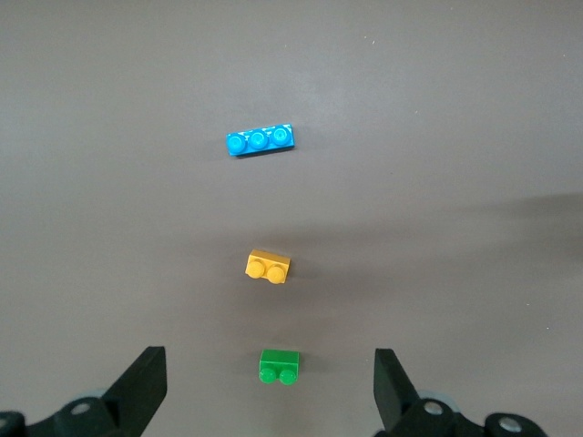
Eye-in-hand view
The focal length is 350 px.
What left-right and up-down translation of the end effector aligns it with the blue brick near 271,138, leaving depth alone? A rough figure will do.
1 inch to the left, 6 inches up

wrist camera vertical offset from the tool axis to the green brick near 278,364
A rough figure will do.
8 inches down

is the small orange-yellow two-stud plastic block near 264,264 left of the jaws
Yes or no?
Yes

How far is the green brick near 278,364 in front of your fingers, counting only the gripper's forward direction? A rough figure will do.
About 15 inches

Given the gripper's current pointing direction, how far ahead of the fingertips is the blue brick near 271,138? A rough figure will do.
About 14 inches

How far must the end effector move forward until its tips are level with the small orange-yellow two-stud plastic block near 264,264? A rough figure will do.
About 14 inches

